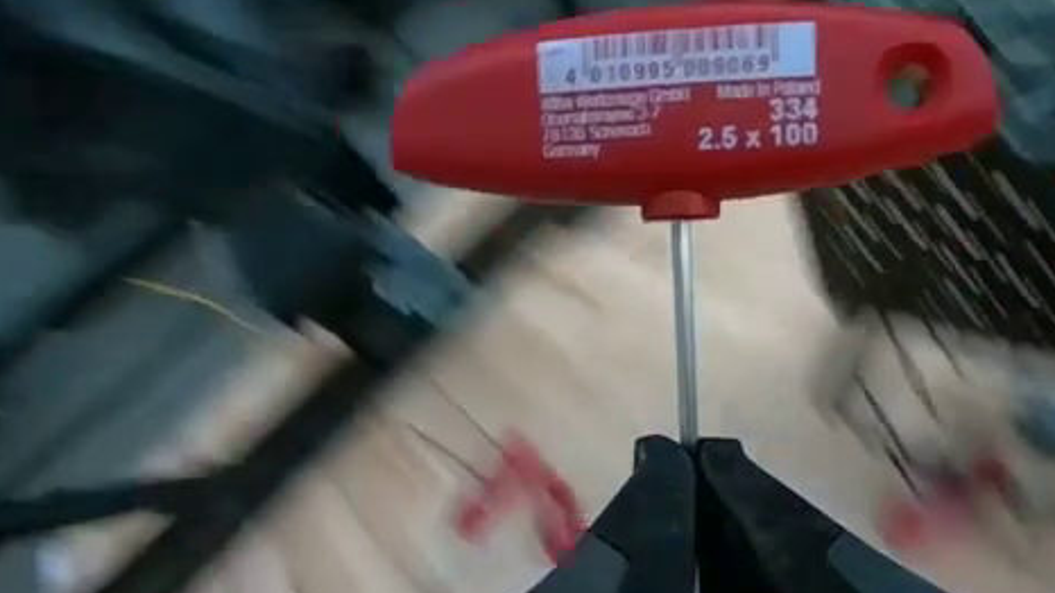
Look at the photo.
Q: In which direction, left or right, would the red T-handled hex key seen at 691,105 travel across the frame if it were taken away from the middle?
A: Right.
Q: Splitting the image down the middle, would the left piece hold less or more of the red T-handled hex key seen at 691,105 than the right piece?
A: Less.
